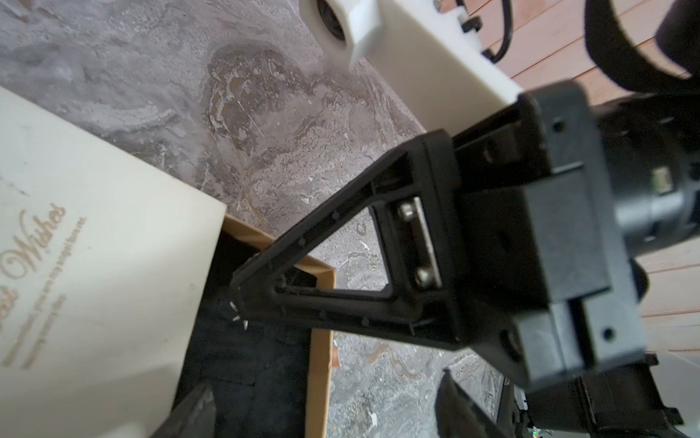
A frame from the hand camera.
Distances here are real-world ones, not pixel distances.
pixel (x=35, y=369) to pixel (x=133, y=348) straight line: 2.1 centimeters
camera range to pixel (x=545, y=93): 6.8 centimeters
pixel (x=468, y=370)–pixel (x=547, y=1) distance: 56.4 centimeters
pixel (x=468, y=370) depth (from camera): 33.1 centimeters
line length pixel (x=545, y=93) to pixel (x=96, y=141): 12.7 centimeters
